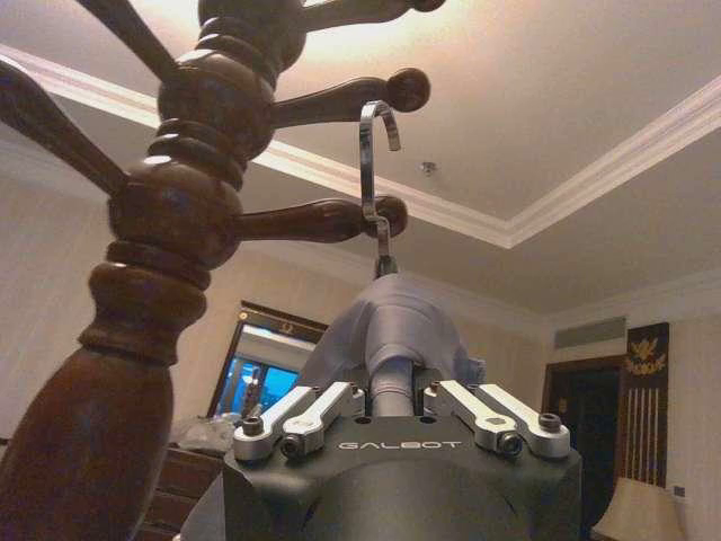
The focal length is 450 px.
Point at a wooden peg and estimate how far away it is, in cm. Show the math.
Pixel: (407, 90)
Opposite edges: (273, 117), (429, 85)
Apparent span = √((429 - 273)² + (117 - 85)²) = 159 px
True span ≈ 11.8 cm
Depth = focal length × true span / apparent span = 450 × 11.8 / 159 = 33.4 cm
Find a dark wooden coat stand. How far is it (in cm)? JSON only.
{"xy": [83, 457], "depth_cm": 23.1}
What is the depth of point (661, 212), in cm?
210.1
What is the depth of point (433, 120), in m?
2.069
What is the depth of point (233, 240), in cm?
30.3
